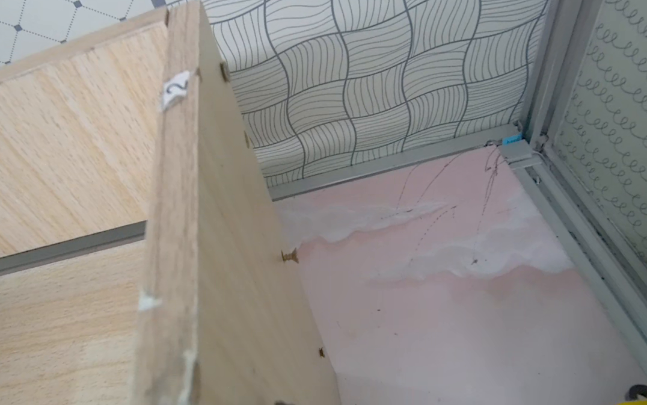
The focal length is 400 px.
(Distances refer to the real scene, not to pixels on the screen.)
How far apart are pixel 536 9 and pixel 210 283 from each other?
20.02 inches

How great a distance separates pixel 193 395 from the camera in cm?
5.9

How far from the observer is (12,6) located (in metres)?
0.330

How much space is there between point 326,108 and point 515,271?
0.833 ft

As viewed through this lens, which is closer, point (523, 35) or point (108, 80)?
point (108, 80)

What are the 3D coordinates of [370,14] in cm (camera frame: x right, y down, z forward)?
(4.2, -17.8, 43.3)

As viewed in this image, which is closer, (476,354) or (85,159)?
(85,159)

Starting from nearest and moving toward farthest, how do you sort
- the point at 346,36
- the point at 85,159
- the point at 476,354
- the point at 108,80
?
the point at 108,80, the point at 85,159, the point at 476,354, the point at 346,36

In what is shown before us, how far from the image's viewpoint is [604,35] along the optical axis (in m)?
0.468

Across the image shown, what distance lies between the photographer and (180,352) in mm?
63

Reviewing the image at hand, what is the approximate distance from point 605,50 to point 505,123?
136mm

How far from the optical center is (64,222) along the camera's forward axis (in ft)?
0.606

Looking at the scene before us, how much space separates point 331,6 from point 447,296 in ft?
0.967

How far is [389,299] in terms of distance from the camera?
1.477ft

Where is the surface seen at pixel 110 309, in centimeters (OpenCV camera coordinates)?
(-11.2, 5.3, 19.3)

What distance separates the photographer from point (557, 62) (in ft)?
1.656

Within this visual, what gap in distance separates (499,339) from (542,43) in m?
0.301

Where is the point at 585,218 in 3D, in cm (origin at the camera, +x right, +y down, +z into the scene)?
(27.9, 1.7, 53.0)

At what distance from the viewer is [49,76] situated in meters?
0.131

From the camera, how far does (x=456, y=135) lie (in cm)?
58.8

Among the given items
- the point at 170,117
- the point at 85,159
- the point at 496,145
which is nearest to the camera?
the point at 170,117

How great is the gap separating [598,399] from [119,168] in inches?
16.07

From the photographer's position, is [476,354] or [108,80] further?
[476,354]
